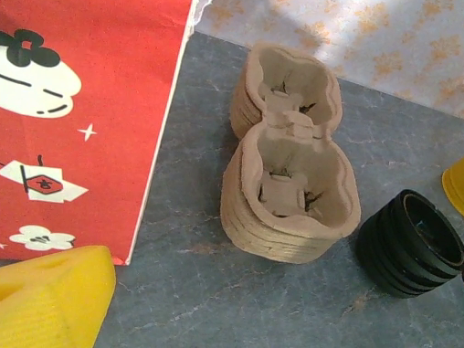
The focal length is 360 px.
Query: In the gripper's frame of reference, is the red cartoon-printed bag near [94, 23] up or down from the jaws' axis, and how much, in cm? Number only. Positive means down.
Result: -5.2
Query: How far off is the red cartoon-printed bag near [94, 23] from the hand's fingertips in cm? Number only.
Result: 9.7
